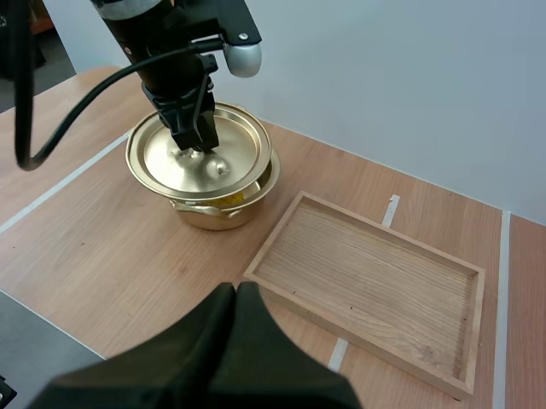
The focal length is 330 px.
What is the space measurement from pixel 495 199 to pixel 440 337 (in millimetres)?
264

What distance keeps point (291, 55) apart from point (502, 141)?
1.063ft

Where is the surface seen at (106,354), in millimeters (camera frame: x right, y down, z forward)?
(-175, 153, 339)

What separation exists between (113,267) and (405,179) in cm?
45.2

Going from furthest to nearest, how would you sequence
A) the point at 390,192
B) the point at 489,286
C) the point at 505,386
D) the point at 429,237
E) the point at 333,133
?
the point at 333,133 > the point at 390,192 > the point at 429,237 > the point at 489,286 > the point at 505,386

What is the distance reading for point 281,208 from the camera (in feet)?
1.589

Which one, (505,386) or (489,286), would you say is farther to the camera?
(489,286)

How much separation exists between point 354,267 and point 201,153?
0.772ft

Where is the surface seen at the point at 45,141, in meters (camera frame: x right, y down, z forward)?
(-0.377, -0.110, 0.538)

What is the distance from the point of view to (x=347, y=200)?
0.504m

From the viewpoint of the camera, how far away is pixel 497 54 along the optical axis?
38.3 cm

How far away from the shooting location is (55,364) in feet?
3.061

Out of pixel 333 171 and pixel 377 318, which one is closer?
pixel 377 318

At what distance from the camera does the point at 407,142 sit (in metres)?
0.514

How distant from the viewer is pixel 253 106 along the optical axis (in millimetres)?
606

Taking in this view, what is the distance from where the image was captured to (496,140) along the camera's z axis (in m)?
0.449

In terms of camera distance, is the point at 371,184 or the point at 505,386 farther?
the point at 371,184

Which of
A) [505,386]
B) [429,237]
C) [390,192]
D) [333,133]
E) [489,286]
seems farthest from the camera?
[333,133]

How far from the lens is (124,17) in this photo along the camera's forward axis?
0.803 feet

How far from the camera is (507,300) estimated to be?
16.29 inches

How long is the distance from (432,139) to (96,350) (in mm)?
513

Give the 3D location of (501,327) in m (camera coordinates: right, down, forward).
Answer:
(0.269, 0.143, 0.390)

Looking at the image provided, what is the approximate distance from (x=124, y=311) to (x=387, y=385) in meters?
0.296
